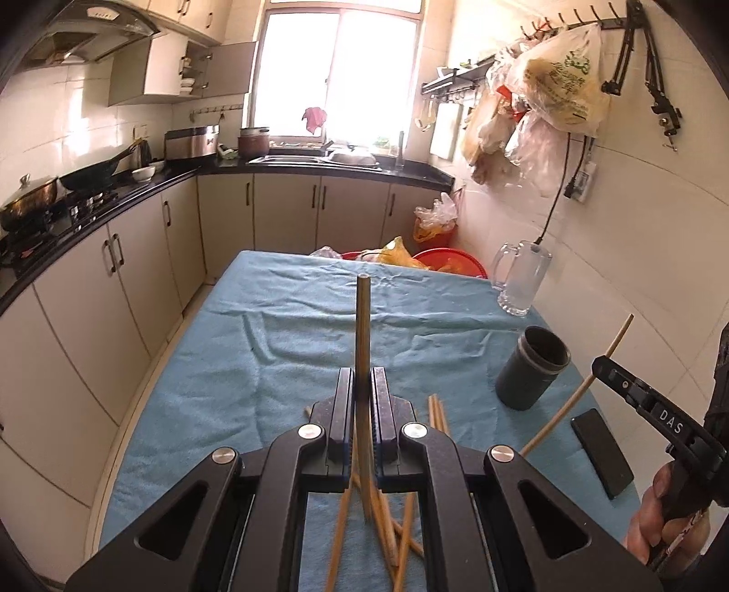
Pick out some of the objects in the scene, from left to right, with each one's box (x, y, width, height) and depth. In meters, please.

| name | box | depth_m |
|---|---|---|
| white bowl | [132, 166, 24, 17] | 0.970 |
| metal cooking pot | [164, 125, 55, 36] | 1.123 |
| pink cloth | [302, 107, 25, 28] | 1.443 |
| yellow plastic bag | [377, 236, 52, 34] | 0.898 |
| white plastic bag | [415, 192, 43, 38] | 1.221 |
| white plastic bag | [461, 89, 40, 77] | 0.836 |
| white plastic bag | [477, 98, 38, 56] | 0.802 |
| clear glass mug | [491, 241, 61, 75] | 0.504 |
| dark gray cup | [495, 326, 75, 84] | 0.295 |
| white plastic bag | [505, 110, 62, 88] | 0.590 |

